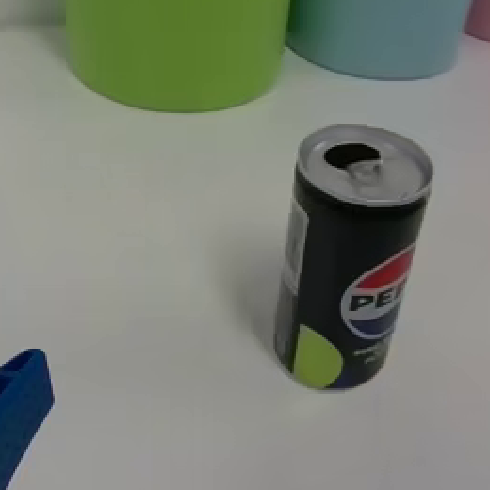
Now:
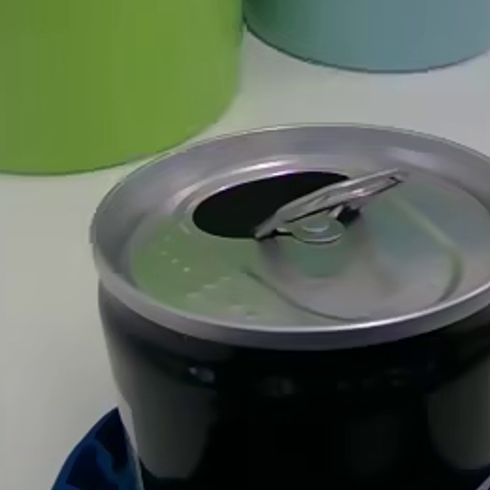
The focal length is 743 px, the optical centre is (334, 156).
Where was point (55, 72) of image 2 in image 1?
[185, 53]
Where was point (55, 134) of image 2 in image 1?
[177, 90]
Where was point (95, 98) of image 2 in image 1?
[203, 71]
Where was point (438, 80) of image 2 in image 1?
[407, 88]
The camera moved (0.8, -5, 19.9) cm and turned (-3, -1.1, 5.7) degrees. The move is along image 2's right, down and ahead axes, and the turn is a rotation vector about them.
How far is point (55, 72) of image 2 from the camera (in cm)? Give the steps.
In image 1: (185, 53)
Lens distortion: small
Corrected for the turn = (185, 53) rotated by (3, 1.1, -5.7) degrees = (187, 28)
Shift in x = 187 - 55 = 132 px
Pixels from centre = 187 - 334 = -147 px
Depth = (focal length * move right - pixels from centre * move ahead) / shift = (743 * 0.8 - (-147) * 19.9) / 132 = (594.4 - (-2925.3)) / 132 = 3519.7 / 132 = 26.7 cm
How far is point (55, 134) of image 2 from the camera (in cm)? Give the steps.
In image 1: (177, 90)
Lens distortion: small
Corrected for the turn = (177, 90) rotated by (3, 1.1, -5.7) degrees = (183, 66)
Shift in x = 183 - 55 = 128 px
Pixels from centre = 183 - 334 = -151 px
Depth = (focal length * move right - pixels from centre * move ahead) / shift = (743 * 0.8 - (-151) * 19.9) / 128 = (594.4 - (-3004.9)) / 128 = 3599.3 / 128 = 28.1 cm
